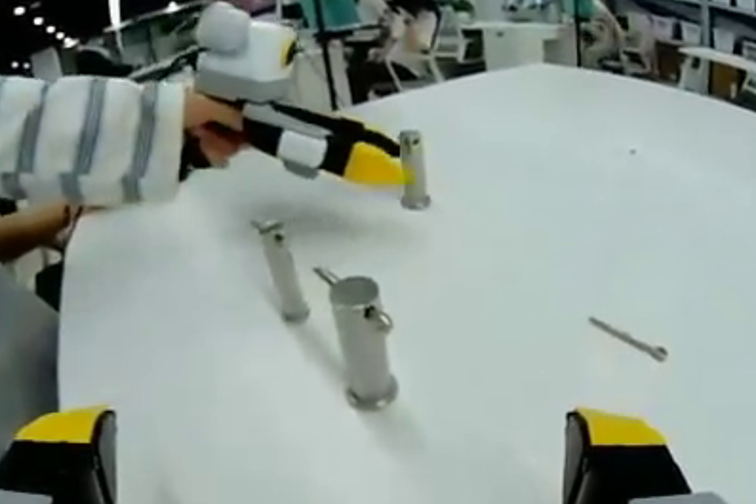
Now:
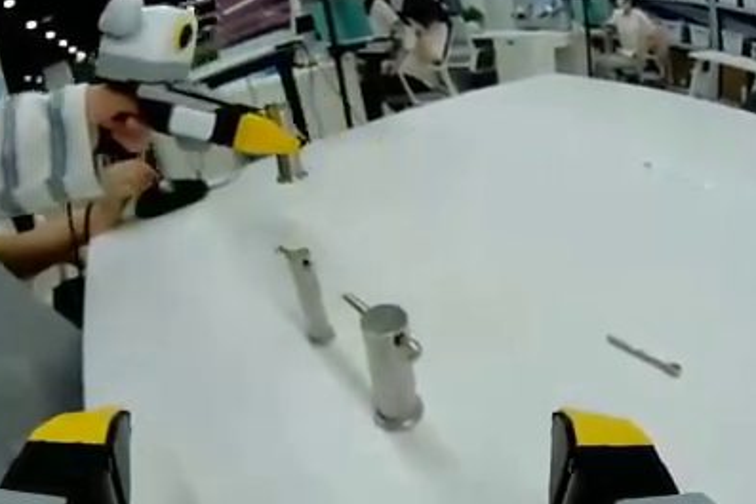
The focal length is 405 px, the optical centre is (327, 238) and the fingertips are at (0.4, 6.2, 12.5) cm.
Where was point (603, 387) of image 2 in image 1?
[585, 370]
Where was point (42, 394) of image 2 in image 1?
[19, 378]
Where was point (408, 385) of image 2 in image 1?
[382, 363]
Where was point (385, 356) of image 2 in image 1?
[356, 331]
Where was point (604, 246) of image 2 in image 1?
[587, 229]
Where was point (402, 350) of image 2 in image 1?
[372, 323]
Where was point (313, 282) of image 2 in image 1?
[286, 257]
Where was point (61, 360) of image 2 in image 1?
[38, 343]
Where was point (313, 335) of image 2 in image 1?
[287, 313]
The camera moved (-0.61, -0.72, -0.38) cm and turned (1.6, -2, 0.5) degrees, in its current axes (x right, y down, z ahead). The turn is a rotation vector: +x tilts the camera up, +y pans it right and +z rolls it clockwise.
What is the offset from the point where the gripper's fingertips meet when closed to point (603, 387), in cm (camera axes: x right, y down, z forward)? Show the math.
In image 1: (585, 370)
Lens distortion: too large to triangulate
Depth: about 16.2 cm
Right of the camera: about 14.1 cm
Down from the camera: about 7.6 cm
Offset = (right, down, depth) - fingertips = (14.1, 7.6, 16.2) - (0.4, 6.2, 12.5) = (13.7, 1.4, 3.7) cm
Between the fingers? no
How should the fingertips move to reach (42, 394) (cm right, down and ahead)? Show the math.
In image 1: (19, 378)
Lens distortion: too large to triangulate
Depth: about 21.4 cm
Right of the camera: about -19.8 cm
Down from the camera: about 10.8 cm
Offset = (right, down, depth) - fingertips = (-19.8, 10.8, 21.4) - (0.4, 6.2, 12.5) = (-20.2, 4.6, 8.9) cm
Between the fingers? no
